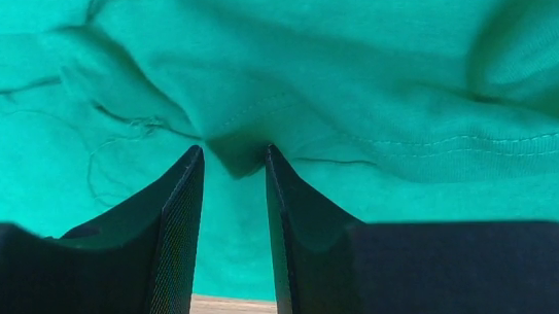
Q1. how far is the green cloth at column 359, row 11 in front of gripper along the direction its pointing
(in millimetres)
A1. 22

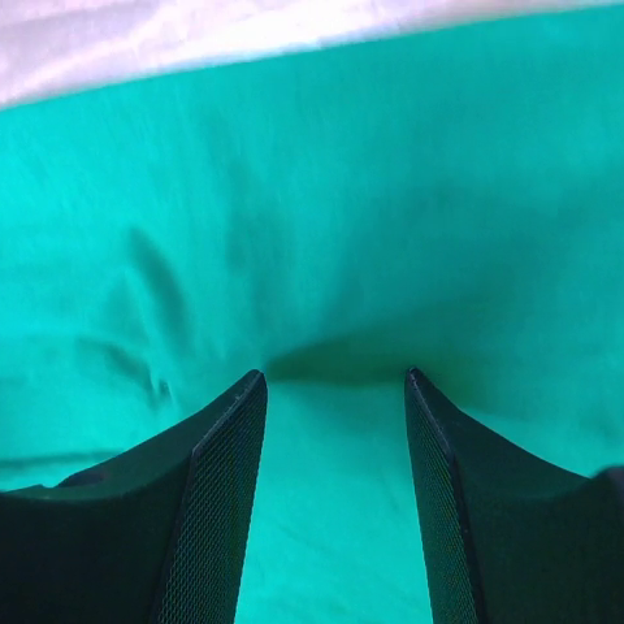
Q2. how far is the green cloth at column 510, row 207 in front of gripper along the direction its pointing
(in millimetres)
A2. 25

